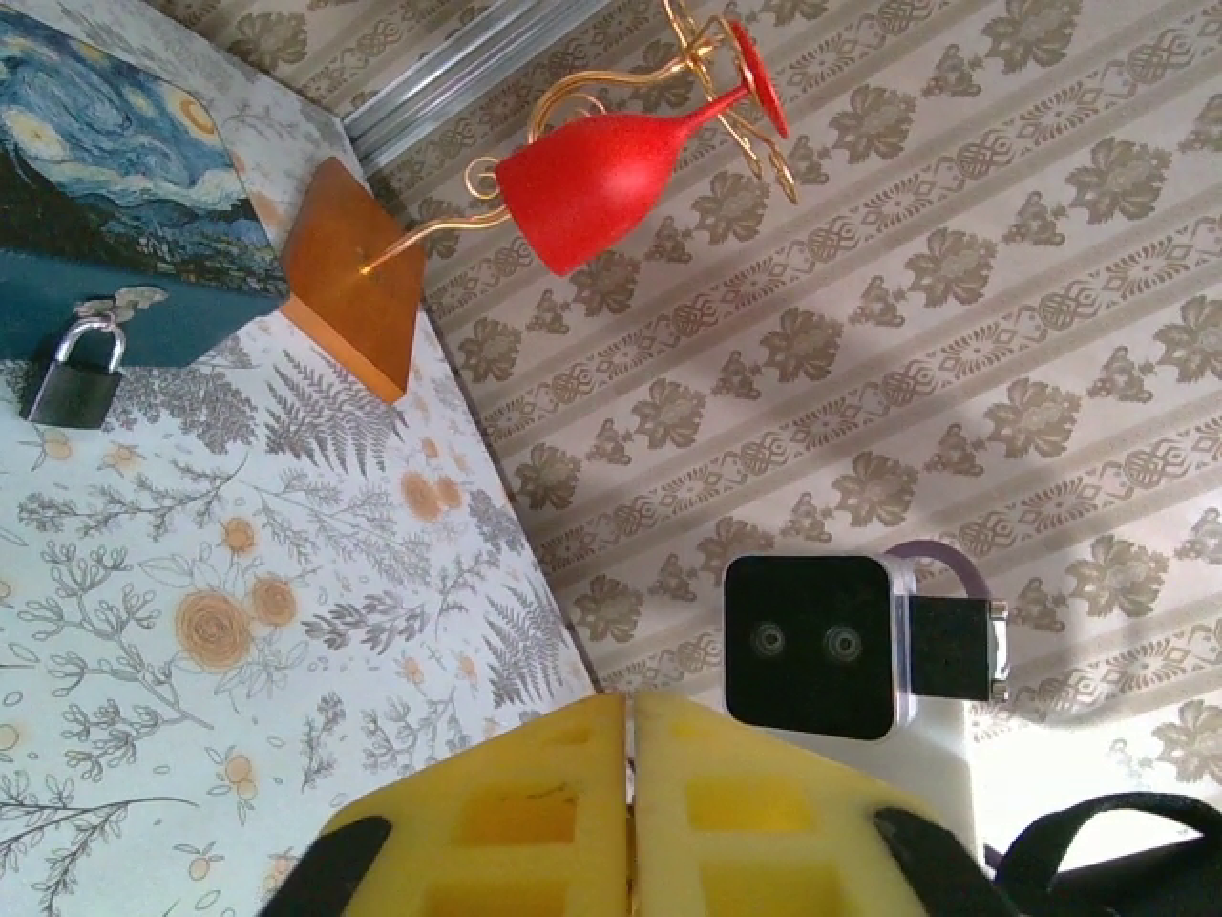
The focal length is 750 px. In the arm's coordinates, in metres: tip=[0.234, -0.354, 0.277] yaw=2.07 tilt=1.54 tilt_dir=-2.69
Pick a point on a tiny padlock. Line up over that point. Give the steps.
Tiny padlock: pixel (77, 375)
Spot straight below the gripper: left of the image
Gap right in the image ≈ -0.089 m (measured in the arm's xy plane; from this camera angle, the point appears right of the landing spot)
Gap up in the image ≈ 0.226 m
Image right, in the arm's axes = (cos(yaw), sin(yaw)) = (cos(2.07), sin(2.07)) = (-0.479, 0.878)
Image up, in the arm's axes = (-sin(yaw), cos(yaw)) = (-0.878, -0.479)
Move = gap right * image right + gap up * image up = -0.089 * (-0.479, 0.878) + 0.226 * (-0.878, -0.479) = (-0.156, -0.186) m
Goal = tip + move = (0.234, -0.354) + (-0.156, -0.186) = (0.078, -0.540) m
Distance to move = sqrt((-0.156)^2 + (-0.186)^2) = 0.243 m
Already lined up (within 0.02 m)? 0.243 >= 0.02, so no
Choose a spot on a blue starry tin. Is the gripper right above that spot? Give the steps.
Blue starry tin: pixel (115, 155)
Spot straight below the gripper: left of the image
Gap right in the image ≈ -0.151 m (measured in the arm's xy plane; from this camera angle, the point appears right of the landing spot)
Gap up in the image ≈ 0.279 m
Image right, in the arm's axes = (cos(yaw), sin(yaw)) = (cos(2.07), sin(2.07)) = (-0.479, 0.878)
Image up, in the arm's axes = (-sin(yaw), cos(yaw)) = (-0.878, -0.479)
Move = gap right * image right + gap up * image up = -0.151 * (-0.479, 0.878) + 0.279 * (-0.878, -0.479) = (-0.173, -0.266) m
Goal = tip + move = (0.234, -0.354) + (-0.173, -0.266) = (0.061, -0.620) m
Distance to move = sqrt((-0.173)^2 + (-0.266)^2) = 0.317 m
Lined up (within 0.02 m)? 0.317 >= 0.02, so no
